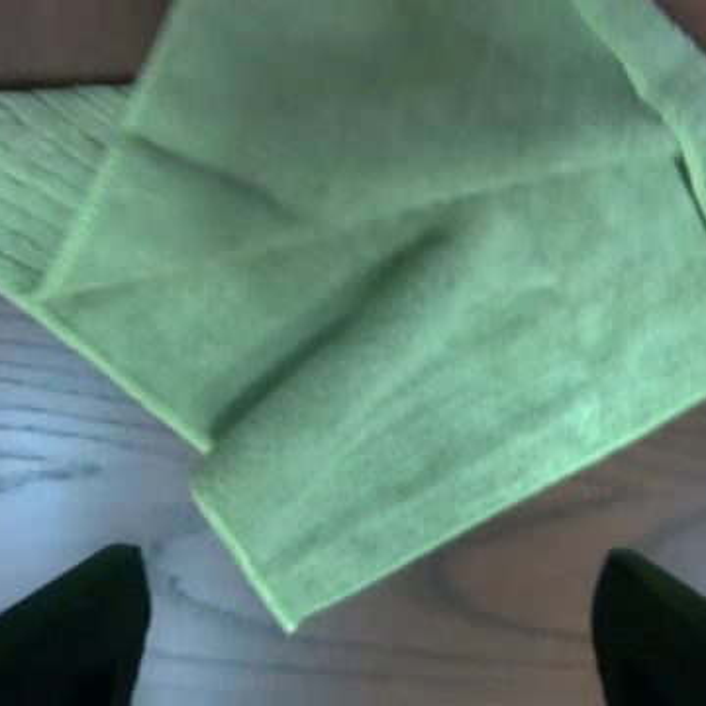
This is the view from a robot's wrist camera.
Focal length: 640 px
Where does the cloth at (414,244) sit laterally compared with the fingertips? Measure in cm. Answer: Best guess: 1.8 centimeters right.
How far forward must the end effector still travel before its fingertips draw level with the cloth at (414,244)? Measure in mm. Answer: 152 millimeters along the approach axis.
